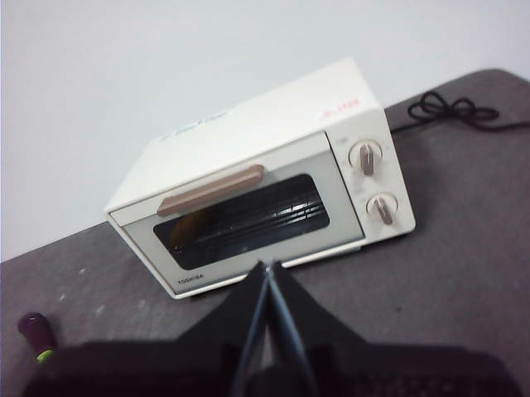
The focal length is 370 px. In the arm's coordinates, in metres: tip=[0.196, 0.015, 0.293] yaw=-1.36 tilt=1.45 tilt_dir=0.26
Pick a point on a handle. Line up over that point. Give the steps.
Handle: at (247, 178)
Where the gripper would land: below the image
Offset right in the image ≈ -0.058 m
Offset up in the image ≈ 0.266 m
Image right, in the arm's axes = (cos(yaw), sin(yaw)) = (cos(-1.36), sin(-1.36)) = (0.209, -0.978)
Image up, in the arm's axes = (-sin(yaw), cos(yaw)) = (0.978, 0.209)
Move = offset right × image right + offset up × image up = -0.058 × (0.209, -0.978) + 0.266 × (0.978, 0.209) = (0.248, 0.112) m
Goal = tip + move = (0.196, 0.015) + (0.248, 0.112) = (0.444, 0.127) m
Length of the move = √(0.248² + 0.112²) = 0.272 m
Already lined up (within 0.02 m)? 0.272 ≥ 0.02, so no
